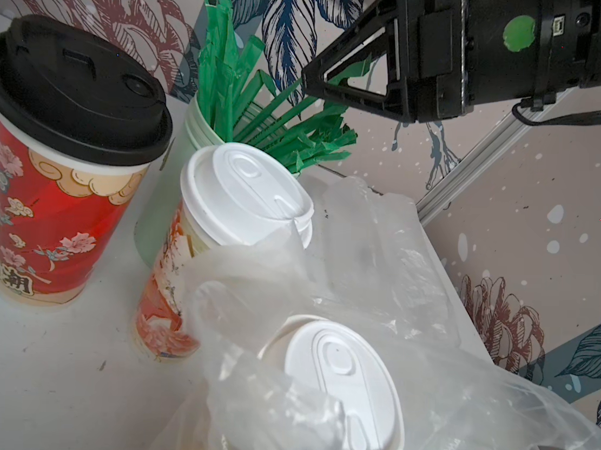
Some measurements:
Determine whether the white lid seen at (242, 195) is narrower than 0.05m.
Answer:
No.
